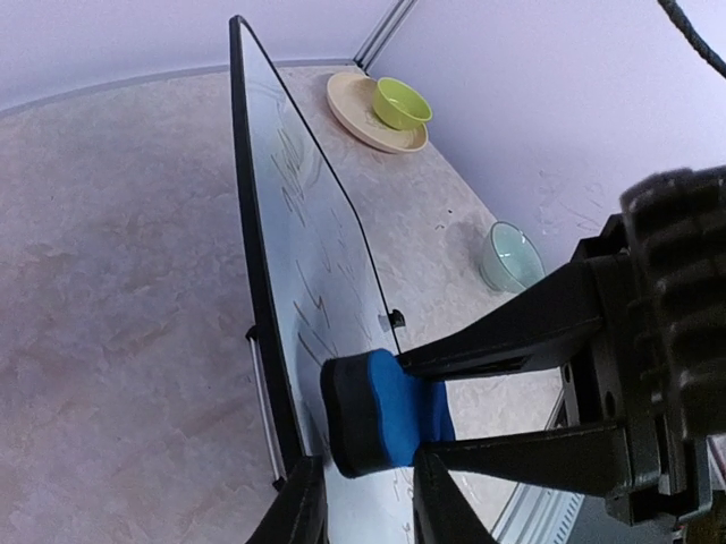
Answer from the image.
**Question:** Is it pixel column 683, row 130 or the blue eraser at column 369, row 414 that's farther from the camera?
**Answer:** pixel column 683, row 130

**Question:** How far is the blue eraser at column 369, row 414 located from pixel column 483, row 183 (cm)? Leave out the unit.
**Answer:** 75.3

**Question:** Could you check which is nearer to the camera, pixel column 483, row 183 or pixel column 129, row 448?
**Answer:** pixel column 129, row 448

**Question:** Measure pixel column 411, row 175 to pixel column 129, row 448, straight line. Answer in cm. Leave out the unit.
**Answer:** 54.8

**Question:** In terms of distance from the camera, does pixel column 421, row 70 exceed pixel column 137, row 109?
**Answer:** yes

